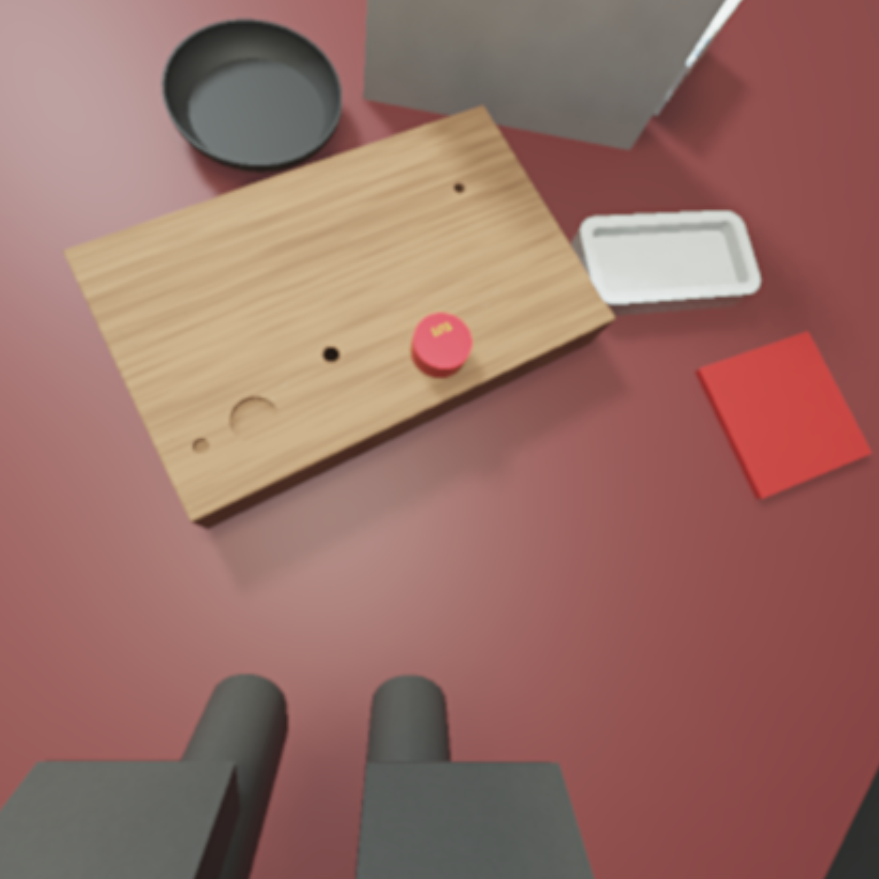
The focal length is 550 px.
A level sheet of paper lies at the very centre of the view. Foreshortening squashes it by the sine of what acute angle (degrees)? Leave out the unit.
72
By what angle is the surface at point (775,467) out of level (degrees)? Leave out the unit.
0
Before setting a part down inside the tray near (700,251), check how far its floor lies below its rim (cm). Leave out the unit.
0.8
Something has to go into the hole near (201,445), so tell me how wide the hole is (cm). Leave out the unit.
0.6
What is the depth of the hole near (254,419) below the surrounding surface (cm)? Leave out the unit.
0.3
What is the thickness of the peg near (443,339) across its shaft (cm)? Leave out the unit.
2.3
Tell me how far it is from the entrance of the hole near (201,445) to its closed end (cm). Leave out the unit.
0.3
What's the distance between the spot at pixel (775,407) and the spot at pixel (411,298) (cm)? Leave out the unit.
18.3
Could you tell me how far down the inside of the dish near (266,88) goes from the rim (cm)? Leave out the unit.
1.2
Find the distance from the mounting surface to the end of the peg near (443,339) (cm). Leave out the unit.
1.1
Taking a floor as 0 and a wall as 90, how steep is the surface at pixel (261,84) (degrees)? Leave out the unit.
0
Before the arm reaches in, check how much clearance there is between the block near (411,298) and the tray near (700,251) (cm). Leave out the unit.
0.7
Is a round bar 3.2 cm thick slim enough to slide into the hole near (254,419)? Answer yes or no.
No
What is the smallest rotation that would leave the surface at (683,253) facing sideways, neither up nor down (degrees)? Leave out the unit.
90
